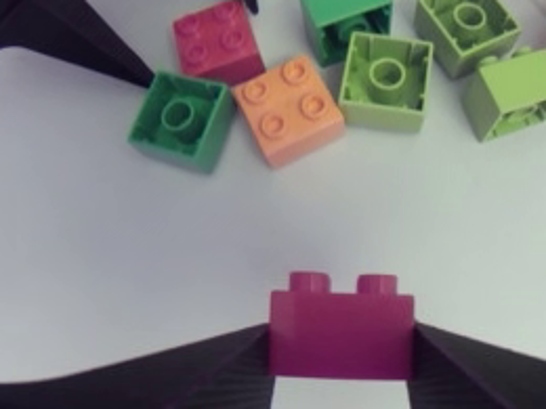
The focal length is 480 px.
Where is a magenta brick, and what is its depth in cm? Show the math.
Location: (347, 311)
Edges: (268, 323), (415, 329)
Span in pixels = √((415 - 268)² + (329 - 323)²) = 147 px
Actual span ≈ 3.0 cm
Distance from the camera = focal length × actual span / span in pixels = 480 × 3.0 / 147 = 9.8 cm
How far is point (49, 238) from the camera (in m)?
0.183
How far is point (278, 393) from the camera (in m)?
0.167
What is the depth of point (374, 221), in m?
0.181
